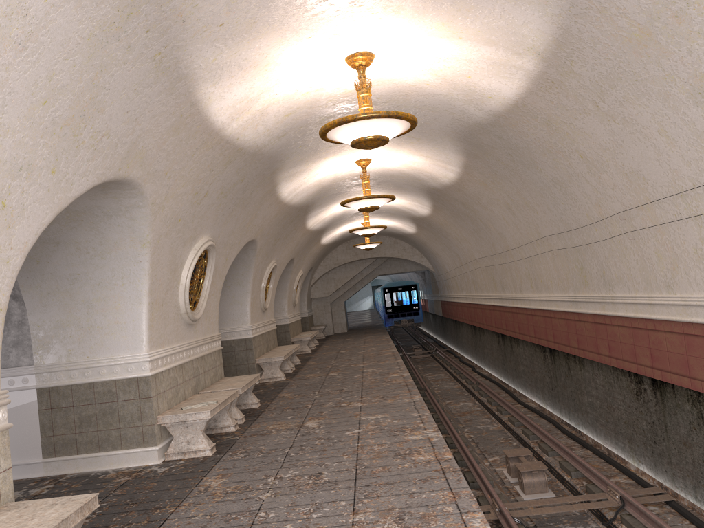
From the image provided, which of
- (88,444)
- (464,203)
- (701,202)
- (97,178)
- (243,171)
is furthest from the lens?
(464,203)

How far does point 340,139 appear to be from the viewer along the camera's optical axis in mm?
6181

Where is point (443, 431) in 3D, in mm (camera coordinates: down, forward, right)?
(2956, 10767, 1609)

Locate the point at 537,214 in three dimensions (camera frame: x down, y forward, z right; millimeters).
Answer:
(-756, 9380, 2861)

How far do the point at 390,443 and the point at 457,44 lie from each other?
4097 millimetres

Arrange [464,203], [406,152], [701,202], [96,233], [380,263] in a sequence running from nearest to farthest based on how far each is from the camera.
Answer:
[701,202]
[96,233]
[406,152]
[464,203]
[380,263]

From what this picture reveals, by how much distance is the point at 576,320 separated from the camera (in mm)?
9166

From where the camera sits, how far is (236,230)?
32.3ft

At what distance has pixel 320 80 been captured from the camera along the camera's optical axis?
664cm

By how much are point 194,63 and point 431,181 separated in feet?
25.9

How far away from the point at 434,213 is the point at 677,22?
11587mm

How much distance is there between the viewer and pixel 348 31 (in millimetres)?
5596

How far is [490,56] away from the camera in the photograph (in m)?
5.93

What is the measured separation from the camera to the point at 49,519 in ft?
11.6

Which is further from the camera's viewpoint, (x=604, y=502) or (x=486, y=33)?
(x=604, y=502)

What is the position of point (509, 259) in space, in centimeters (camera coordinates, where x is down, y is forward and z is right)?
(-9, 1240, 321)

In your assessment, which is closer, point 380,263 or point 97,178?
point 97,178

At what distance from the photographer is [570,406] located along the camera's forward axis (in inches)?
403

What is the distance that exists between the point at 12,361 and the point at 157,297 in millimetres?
1726

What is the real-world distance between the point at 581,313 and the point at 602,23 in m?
5.21

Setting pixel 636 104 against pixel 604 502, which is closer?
pixel 636 104

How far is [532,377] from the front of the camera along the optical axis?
12.6 m

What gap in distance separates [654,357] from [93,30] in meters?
6.29
